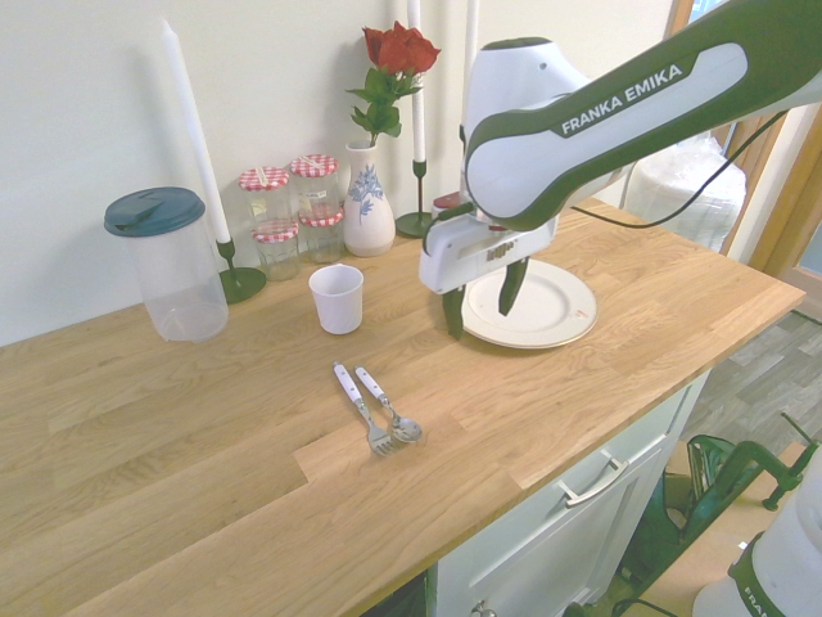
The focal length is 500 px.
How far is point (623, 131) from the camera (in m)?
0.34
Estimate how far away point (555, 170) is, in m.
0.37
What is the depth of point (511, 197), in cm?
39.9
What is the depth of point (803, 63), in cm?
27.1
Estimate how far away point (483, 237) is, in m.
0.57
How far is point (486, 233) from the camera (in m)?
0.57
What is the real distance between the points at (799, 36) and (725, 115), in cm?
4.8
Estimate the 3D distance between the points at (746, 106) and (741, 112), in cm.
0.4
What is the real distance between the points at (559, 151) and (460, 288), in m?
0.26
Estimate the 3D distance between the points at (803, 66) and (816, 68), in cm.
0.7
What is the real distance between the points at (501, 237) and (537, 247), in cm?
7.4
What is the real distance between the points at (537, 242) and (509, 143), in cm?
26.6
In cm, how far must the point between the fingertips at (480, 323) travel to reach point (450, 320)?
5.8
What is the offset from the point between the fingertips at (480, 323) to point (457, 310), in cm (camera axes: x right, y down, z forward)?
-3.8, -1.8, -6.5
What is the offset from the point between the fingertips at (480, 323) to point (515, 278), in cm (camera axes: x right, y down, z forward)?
4.2, -6.0, -2.7
